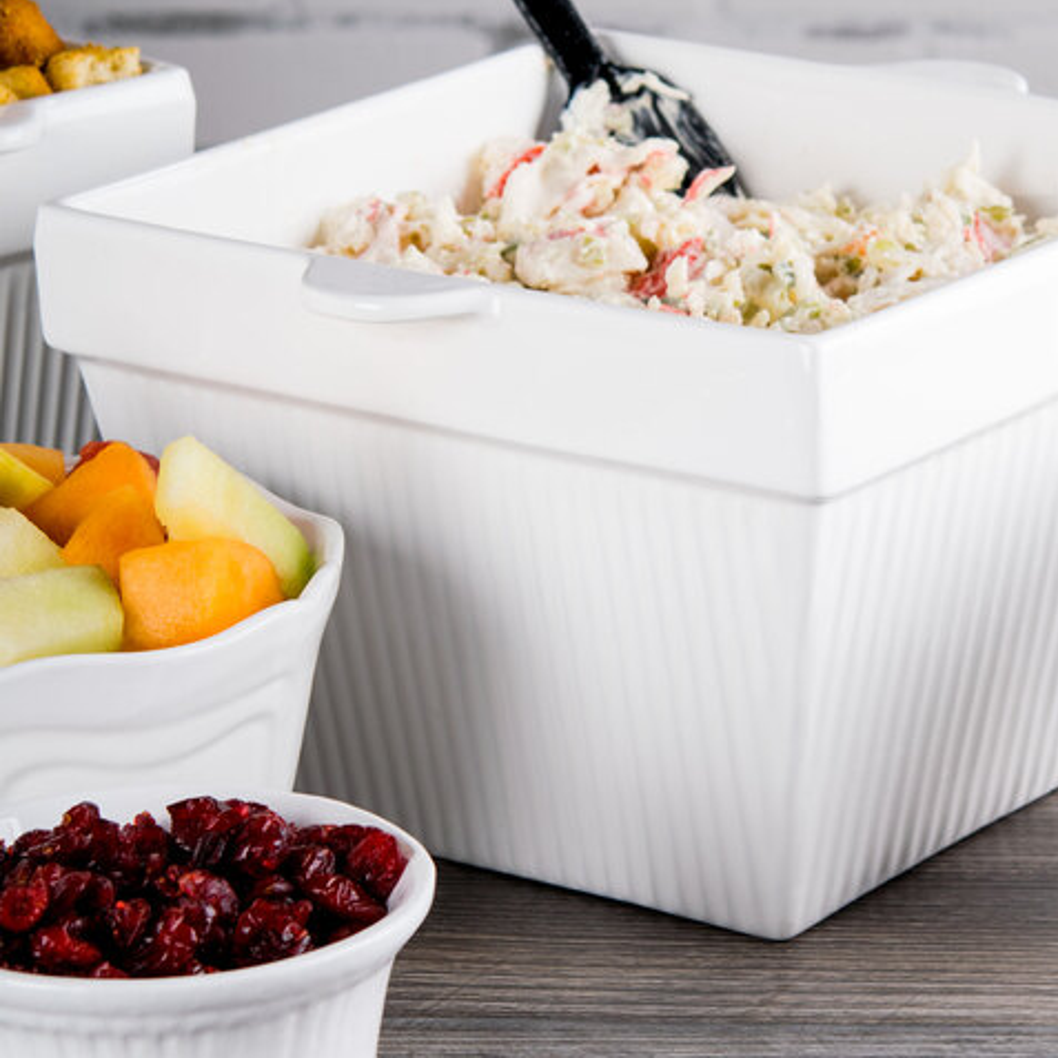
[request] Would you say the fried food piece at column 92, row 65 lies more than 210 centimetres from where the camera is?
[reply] no
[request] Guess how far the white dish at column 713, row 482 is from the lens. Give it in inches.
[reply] 32.6 inches
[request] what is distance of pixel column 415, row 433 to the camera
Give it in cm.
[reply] 87.1 centimetres
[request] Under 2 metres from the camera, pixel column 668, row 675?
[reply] yes
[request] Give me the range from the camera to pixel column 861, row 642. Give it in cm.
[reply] 85.5 centimetres
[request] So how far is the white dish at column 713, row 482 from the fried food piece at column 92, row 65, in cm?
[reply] 29.1 centimetres
